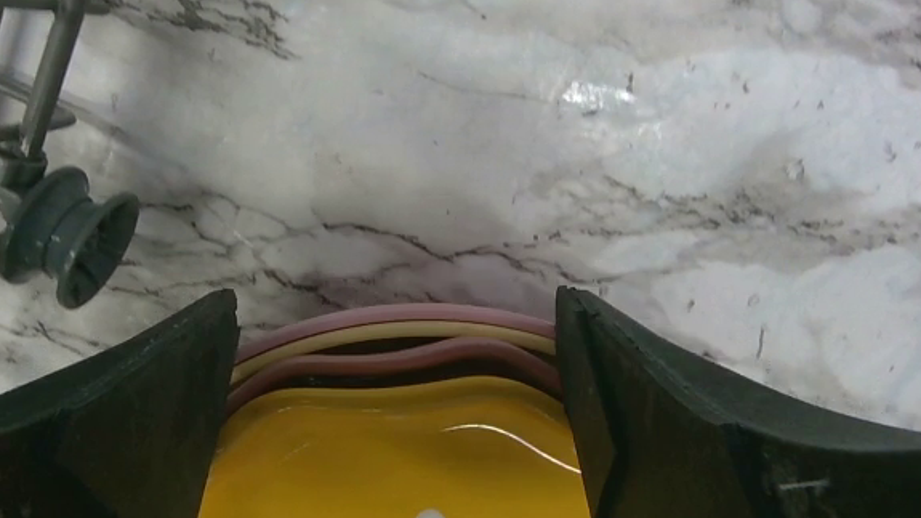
* **the pink plates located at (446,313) lateral position vs fingertips:** right: 11 millimetres
* **the small grey plastic roller lateral position vs fingertips:** left: 70 millimetres
* **the small grey plastic roller distance from viewpoint:** 132 millimetres
